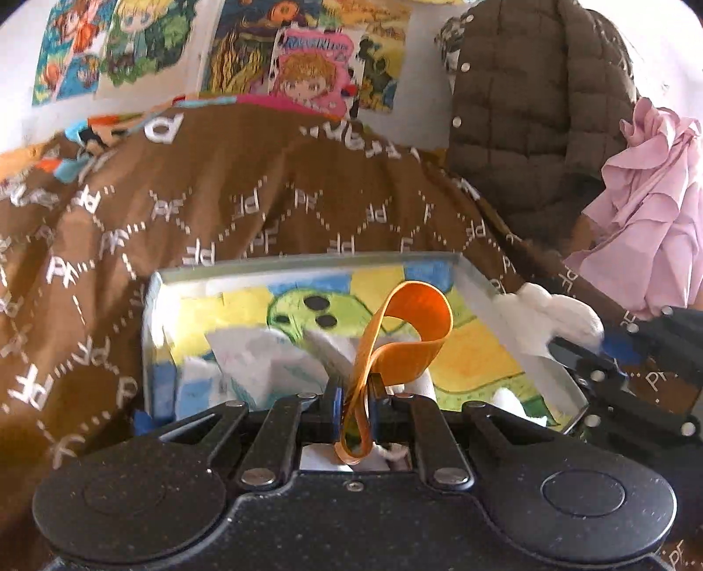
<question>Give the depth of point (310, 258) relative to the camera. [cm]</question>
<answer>32.3 cm</answer>
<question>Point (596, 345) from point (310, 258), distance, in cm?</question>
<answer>26.0 cm</answer>
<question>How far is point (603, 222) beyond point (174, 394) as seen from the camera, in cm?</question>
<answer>23.2 cm</answer>
